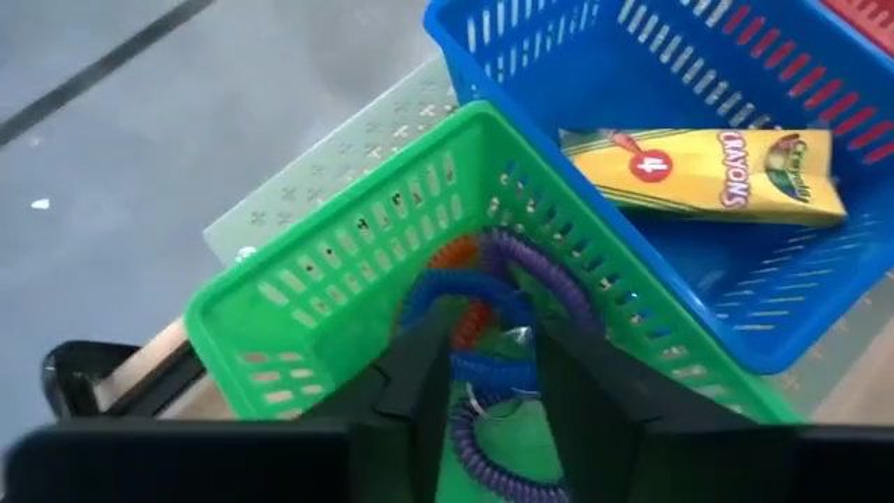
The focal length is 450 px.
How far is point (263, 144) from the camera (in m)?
1.333
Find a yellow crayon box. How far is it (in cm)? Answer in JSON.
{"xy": [700, 173], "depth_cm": 16.5}
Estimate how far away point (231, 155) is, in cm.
132.4
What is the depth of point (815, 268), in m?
0.145
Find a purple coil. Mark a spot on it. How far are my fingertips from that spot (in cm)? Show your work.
Where the fingertips would meet: pixel (492, 334), depth ≈ 11.0 cm
Purple coil: pixel (497, 239), depth ≈ 16.7 cm
Forward = object depth − fingertip depth = 16.7 − 11.0 = 5.7 cm
Right of the fingertips ≈ 0.8 cm
Down from the fingertips ≈ -2.5 cm
Distance = √(forward² + right² + down²) = √(5.7² + 0.8² + (-2.5)²) = 6.3 cm
